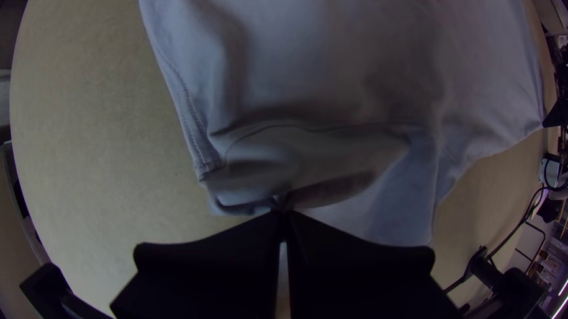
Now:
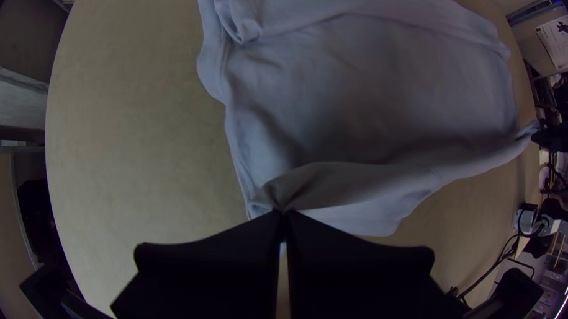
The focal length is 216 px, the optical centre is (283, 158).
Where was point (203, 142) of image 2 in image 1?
[129, 58]
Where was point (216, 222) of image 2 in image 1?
[148, 160]
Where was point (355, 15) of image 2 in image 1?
out of view
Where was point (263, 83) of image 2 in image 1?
out of view
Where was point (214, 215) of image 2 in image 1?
[145, 151]
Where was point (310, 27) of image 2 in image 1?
out of view
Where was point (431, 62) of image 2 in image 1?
out of view
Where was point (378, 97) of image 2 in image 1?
out of view
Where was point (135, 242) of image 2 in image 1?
[79, 203]
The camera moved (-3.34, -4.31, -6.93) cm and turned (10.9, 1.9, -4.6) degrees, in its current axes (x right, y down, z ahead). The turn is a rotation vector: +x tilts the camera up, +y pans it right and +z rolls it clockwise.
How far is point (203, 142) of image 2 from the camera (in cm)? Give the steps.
In image 1: (129, 58)
Lens distortion: too large to triangulate
Depth by eye ≈ 18.7 cm
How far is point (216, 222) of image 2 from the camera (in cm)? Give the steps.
In image 1: (148, 160)
Lens distortion: too large to triangulate
Depth by eye ≈ 19.0 cm
